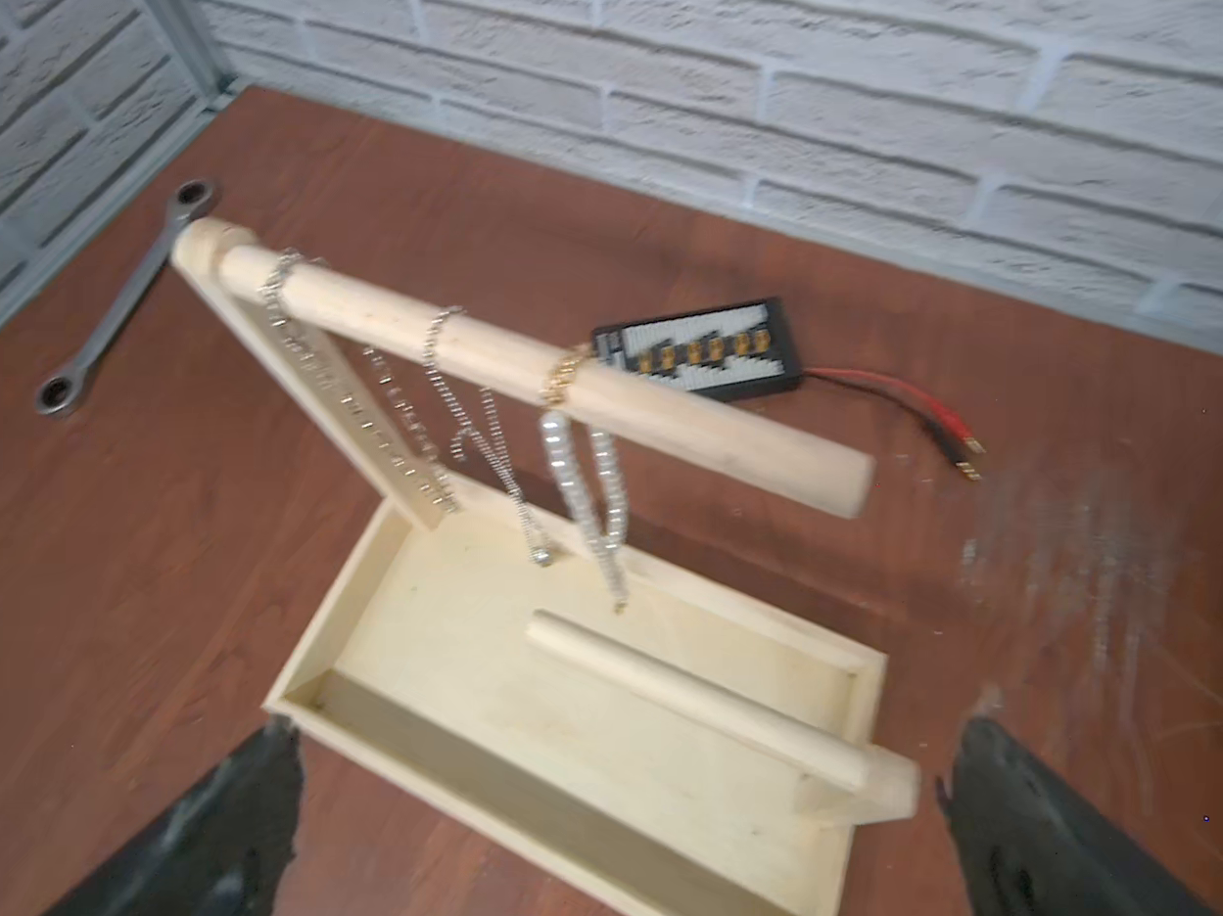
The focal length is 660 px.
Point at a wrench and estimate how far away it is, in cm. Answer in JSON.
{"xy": [194, 197], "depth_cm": 59.4}
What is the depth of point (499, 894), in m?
0.337
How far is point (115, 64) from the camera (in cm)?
63.1
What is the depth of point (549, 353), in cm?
19.8
